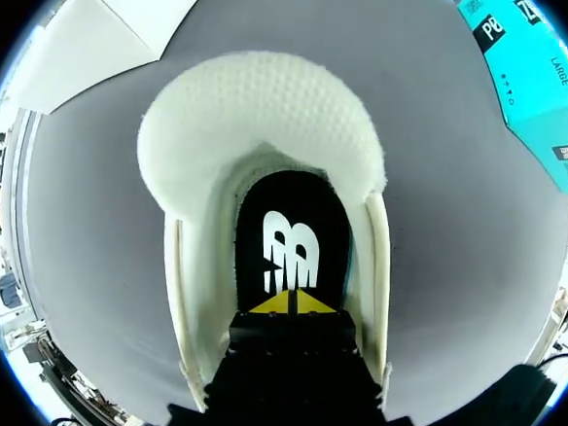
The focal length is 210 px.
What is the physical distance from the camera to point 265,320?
0.07 meters

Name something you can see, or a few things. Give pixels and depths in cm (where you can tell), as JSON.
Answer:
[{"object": "black insole", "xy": [295, 244], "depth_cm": 11.8}, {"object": "lifted tongue", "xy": [261, 114]}]

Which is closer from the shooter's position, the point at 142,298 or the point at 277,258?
the point at 277,258

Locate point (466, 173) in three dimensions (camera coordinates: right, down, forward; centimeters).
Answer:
(16.2, -3.6, 12.6)

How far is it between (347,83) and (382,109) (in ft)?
0.11

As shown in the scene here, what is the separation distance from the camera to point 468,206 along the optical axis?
12.7 centimetres

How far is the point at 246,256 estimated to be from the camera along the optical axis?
0.12m

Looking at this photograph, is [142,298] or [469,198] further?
[142,298]

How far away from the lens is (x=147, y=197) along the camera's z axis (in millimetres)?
141

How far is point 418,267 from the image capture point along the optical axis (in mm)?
133

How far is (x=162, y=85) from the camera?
13.6 centimetres

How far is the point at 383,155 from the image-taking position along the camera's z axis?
130 mm

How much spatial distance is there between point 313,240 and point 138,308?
18.4 centimetres

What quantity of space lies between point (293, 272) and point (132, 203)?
14.6cm

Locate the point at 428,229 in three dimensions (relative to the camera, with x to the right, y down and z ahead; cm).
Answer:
(11.3, 1.2, 13.1)

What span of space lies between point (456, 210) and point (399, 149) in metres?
0.08

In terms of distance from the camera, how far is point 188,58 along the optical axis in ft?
0.44
